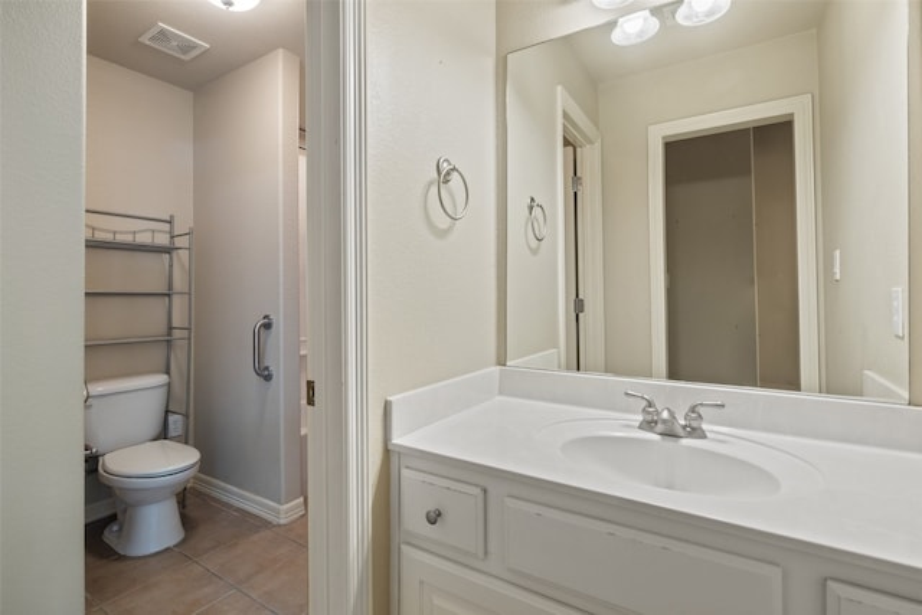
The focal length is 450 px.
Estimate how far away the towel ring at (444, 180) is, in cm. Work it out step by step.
Edges: (448, 158), (451, 221)
Actual span ≈ 17.4 cm
Span in the image = √((451 − 448)² + (221 − 158)²) = 63 px
Depth = focal length × actual span ÷ span in the image = 450 × 17.4 ÷ 63 = 124.3 cm
